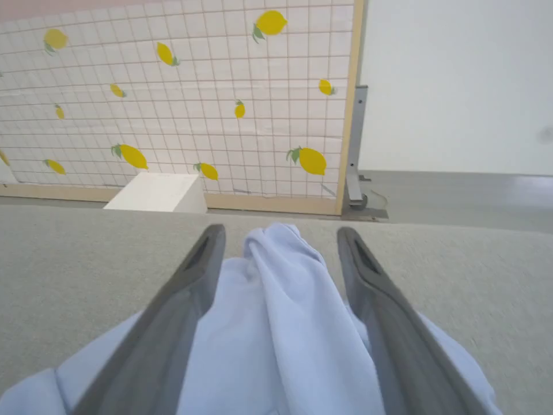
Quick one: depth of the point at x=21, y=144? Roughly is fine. 97 centimetres.
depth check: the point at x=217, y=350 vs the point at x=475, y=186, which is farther The point at x=475, y=186.
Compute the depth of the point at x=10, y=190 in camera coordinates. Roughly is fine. 113 centimetres.
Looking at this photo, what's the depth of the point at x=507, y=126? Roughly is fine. 87 centimetres.
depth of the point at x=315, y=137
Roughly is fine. 79 centimetres.
